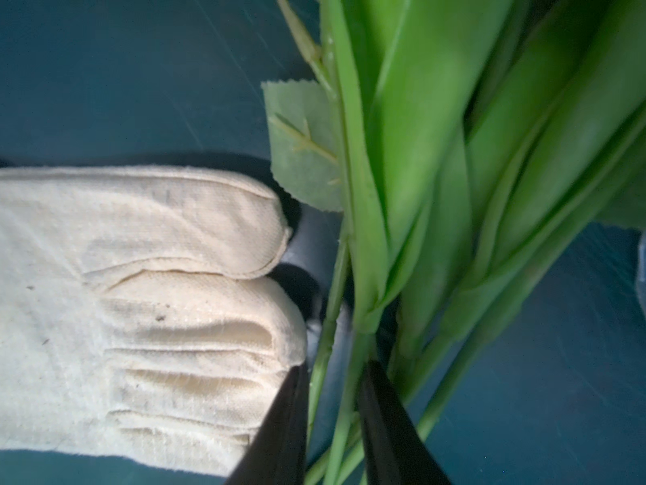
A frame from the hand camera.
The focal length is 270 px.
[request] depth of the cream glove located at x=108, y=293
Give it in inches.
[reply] about 4.4 inches
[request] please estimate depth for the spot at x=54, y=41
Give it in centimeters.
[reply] about 8.7 centimeters
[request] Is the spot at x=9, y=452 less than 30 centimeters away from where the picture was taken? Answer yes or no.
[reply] yes
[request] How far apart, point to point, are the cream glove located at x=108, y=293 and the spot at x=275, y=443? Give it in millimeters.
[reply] about 90 millimeters
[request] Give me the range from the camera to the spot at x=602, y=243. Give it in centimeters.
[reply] about 9.6 centimeters
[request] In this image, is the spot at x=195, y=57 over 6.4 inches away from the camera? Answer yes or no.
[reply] no
